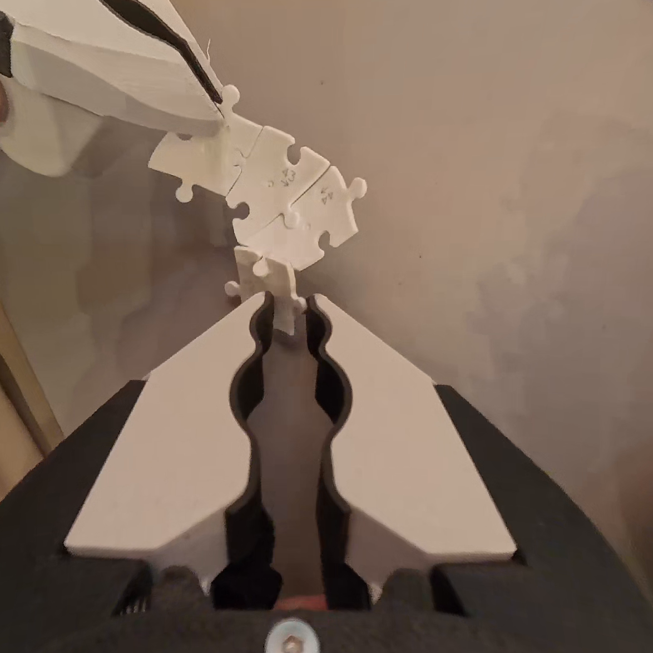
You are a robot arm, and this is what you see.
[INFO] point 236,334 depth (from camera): 4.3 in.
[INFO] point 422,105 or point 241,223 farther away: Point 422,105.
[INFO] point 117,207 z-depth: 7.5 in.
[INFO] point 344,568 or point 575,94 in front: Point 344,568.
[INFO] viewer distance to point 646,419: 5.4 in.
